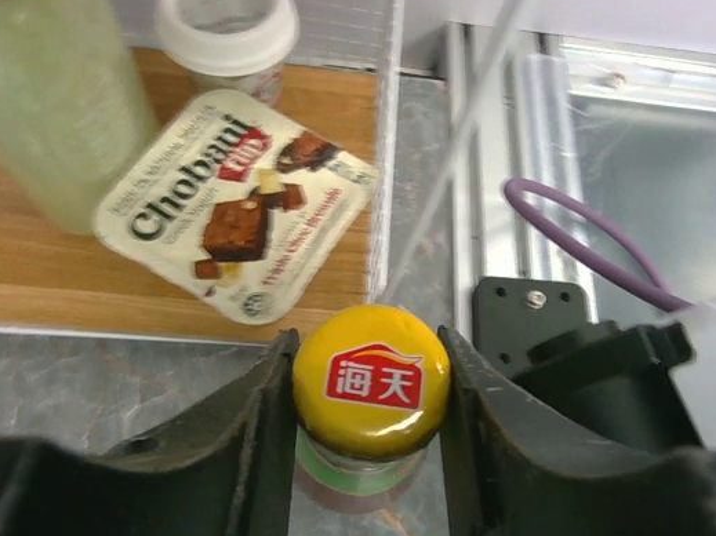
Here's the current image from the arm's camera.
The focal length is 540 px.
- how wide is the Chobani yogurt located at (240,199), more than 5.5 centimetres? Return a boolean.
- true
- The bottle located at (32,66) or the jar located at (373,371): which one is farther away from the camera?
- the bottle
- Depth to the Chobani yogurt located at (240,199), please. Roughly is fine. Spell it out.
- twenty-seven centimetres
